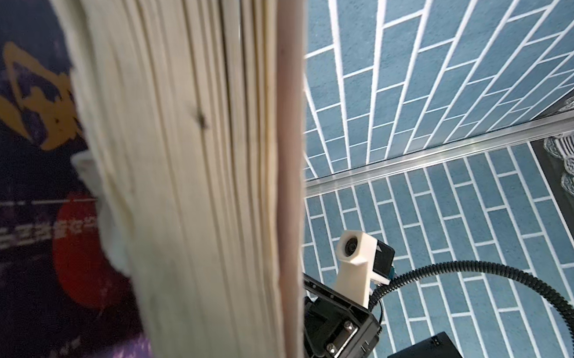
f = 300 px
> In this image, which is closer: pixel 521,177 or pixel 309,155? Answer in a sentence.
Depth-wise, of pixel 521,177 and pixel 309,155, the nearer is pixel 309,155.
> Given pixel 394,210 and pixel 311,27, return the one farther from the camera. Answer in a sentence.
Between pixel 394,210 and pixel 311,27, the object deeper in the scene is pixel 394,210.
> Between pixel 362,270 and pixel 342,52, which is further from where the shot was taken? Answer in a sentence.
Of the two, pixel 342,52 and pixel 362,270, the farther is pixel 342,52.
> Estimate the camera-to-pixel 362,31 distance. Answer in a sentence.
The camera sees pixel 362,31 at a depth of 31.3cm.
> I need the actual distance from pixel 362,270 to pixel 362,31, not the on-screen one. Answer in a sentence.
The distance from pixel 362,270 to pixel 362,31 is 21.7cm.
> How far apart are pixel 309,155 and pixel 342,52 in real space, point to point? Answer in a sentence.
A straight line from pixel 309,155 to pixel 342,52 would be 29.5cm long.
